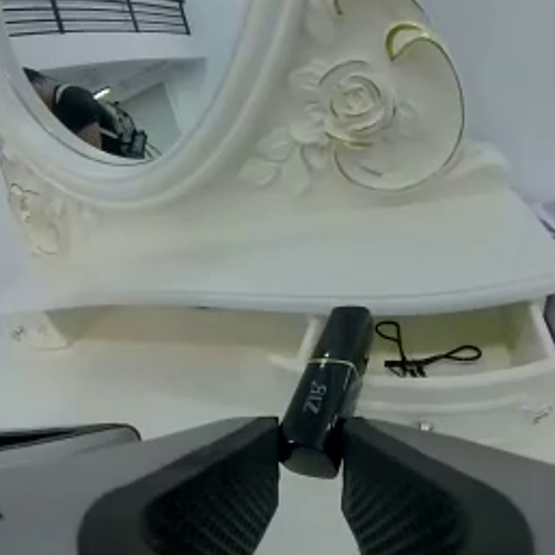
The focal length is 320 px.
- How wide is the black makeup tube at 322,378 where the fingers would close on it? [centimetres]
- 2.2 centimetres
- What's the camera's distance to the black makeup tube at 322,378? [centimetres]
- 11.6 centimetres
- Can u tell how long the black makeup tube at 322,378 is
[centimetres]
- 6.7 centimetres
